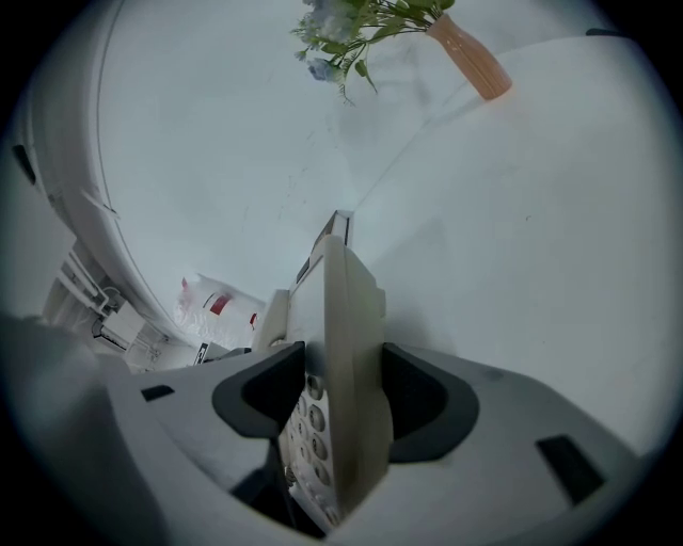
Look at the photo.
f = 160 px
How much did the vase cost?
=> Can't tell from the photo.
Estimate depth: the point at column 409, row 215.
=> 20.6 centimetres
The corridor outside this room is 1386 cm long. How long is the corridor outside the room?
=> The corridor is 1386 cm long.
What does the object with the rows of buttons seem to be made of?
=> It seems to be made of plastic.
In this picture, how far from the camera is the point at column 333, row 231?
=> 37.2 centimetres
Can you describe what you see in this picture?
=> My gripper's dark-padded fingers are around a pale device with buttons, over a white surface with a vase of flowers lying at the top and a plastic-wrapped package off to the left.
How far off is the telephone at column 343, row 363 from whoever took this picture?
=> 7.2 centimetres
